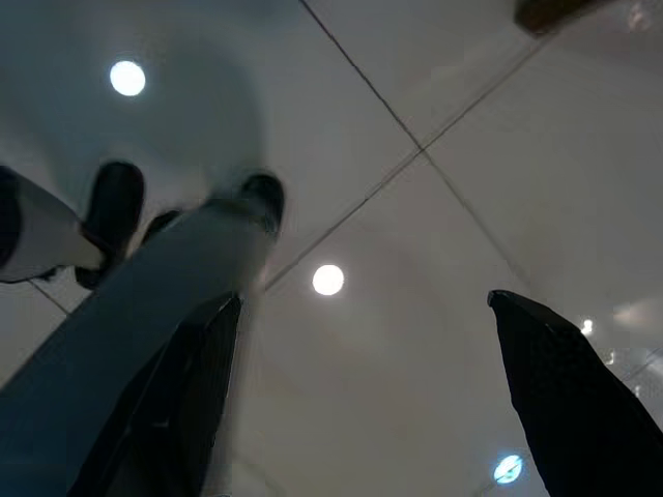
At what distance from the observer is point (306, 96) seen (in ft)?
1.882

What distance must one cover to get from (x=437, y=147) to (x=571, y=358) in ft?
1.826

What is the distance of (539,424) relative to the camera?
0.286ft

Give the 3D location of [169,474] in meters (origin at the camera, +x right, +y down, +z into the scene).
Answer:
(-0.028, 0.040, 0.072)

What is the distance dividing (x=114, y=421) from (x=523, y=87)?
66.0cm

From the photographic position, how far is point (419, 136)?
0.596m

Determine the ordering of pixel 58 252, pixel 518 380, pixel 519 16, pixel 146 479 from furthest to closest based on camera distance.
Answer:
pixel 519 16 > pixel 58 252 > pixel 518 380 > pixel 146 479

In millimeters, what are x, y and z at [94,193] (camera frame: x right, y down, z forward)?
(-330, -70, 581)

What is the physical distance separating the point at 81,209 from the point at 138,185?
0.299 ft

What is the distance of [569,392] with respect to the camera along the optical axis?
0.078m

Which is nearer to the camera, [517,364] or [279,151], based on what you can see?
[517,364]

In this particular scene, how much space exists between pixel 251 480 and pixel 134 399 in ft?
2.435

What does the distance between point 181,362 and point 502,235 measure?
0.629 m

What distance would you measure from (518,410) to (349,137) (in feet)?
1.733

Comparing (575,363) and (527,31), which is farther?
(527,31)

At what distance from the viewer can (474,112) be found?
23.44 inches

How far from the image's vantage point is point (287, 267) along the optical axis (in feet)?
2.046

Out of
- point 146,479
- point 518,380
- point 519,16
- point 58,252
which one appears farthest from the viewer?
point 519,16

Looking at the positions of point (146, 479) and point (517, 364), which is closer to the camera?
point (146, 479)

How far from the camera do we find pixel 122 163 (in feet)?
1.903

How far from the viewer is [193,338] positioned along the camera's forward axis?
3.32 inches

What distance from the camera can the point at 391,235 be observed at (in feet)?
2.050

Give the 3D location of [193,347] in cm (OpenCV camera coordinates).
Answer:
(-2.7, 2.0, 8.2)
